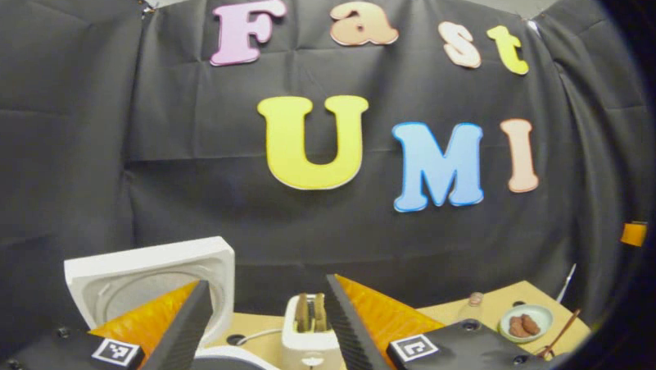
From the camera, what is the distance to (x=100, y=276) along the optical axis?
193 millimetres

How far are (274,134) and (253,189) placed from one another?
0.216 m

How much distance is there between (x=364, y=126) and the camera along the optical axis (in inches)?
33.01

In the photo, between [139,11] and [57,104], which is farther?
[139,11]

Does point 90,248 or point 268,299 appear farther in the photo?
point 268,299

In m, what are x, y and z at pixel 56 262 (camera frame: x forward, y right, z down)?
(0.415, -0.764, 0.290)

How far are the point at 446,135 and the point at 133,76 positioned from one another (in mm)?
1230

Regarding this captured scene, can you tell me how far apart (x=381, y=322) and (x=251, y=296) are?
34.19 inches

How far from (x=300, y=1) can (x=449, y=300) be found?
1.469 meters

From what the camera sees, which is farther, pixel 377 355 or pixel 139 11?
pixel 139 11

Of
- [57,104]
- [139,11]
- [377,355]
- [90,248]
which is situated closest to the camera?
[377,355]

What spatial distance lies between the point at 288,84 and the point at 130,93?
632mm

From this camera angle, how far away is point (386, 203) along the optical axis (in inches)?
33.96

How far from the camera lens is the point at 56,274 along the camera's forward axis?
408 millimetres

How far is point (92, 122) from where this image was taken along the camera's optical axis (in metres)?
0.579

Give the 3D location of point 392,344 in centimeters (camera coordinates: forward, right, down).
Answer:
(7.8, 2.8, 6.6)

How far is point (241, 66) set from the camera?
0.794 metres

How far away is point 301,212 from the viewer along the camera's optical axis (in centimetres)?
83.6

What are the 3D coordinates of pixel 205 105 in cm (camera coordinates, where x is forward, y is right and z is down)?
(78.2, -40.8, -31.1)

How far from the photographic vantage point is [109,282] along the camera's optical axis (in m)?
0.212

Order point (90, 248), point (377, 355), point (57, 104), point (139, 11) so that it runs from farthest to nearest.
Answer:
point (139, 11) → point (90, 248) → point (57, 104) → point (377, 355)

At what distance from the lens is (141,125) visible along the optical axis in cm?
74.9

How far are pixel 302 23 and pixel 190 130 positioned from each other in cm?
62.0
